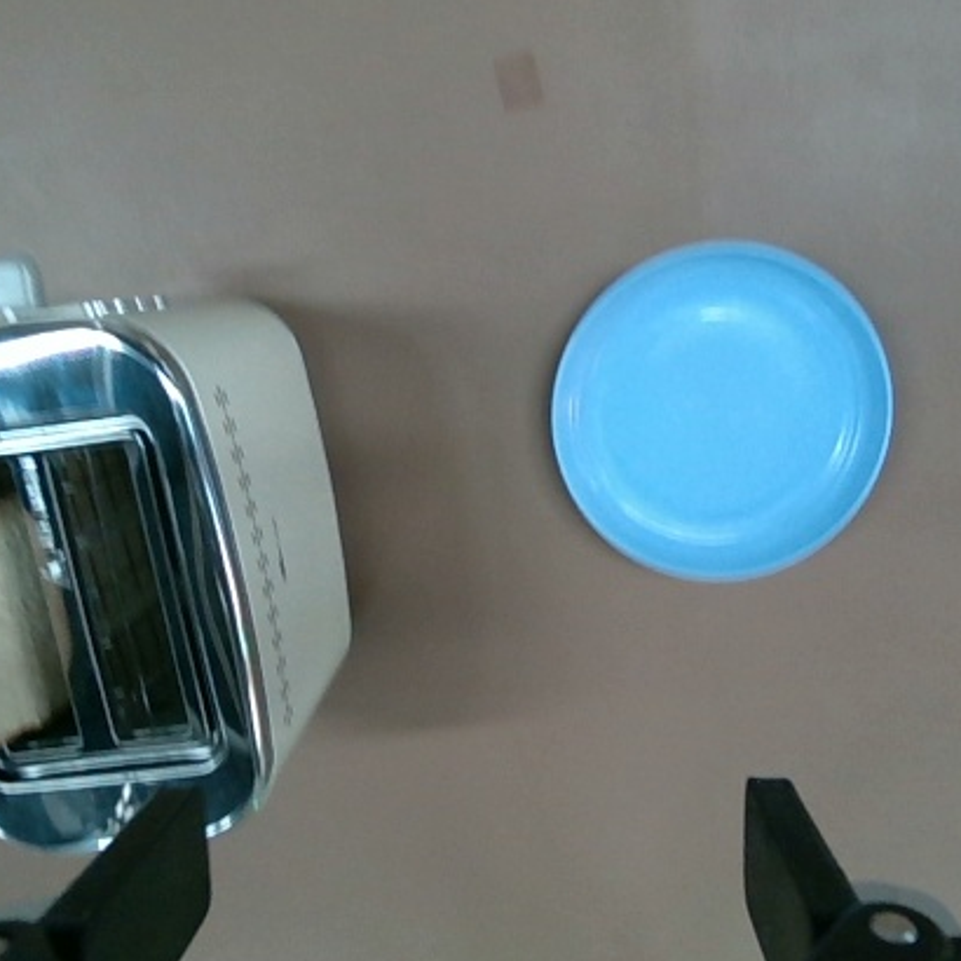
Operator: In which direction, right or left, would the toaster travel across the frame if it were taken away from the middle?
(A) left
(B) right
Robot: A
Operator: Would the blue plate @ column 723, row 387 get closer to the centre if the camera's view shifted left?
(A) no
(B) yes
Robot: A
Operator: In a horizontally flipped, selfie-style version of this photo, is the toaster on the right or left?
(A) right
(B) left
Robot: A
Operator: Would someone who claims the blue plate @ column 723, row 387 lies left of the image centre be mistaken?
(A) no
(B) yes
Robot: B
